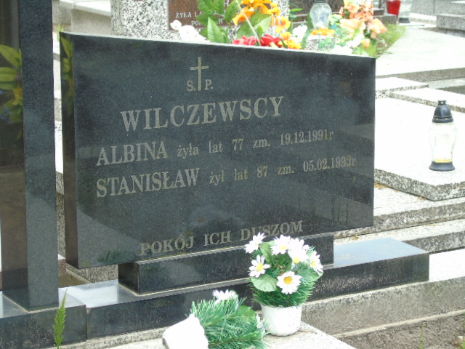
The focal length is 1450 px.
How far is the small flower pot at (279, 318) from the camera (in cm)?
375.9
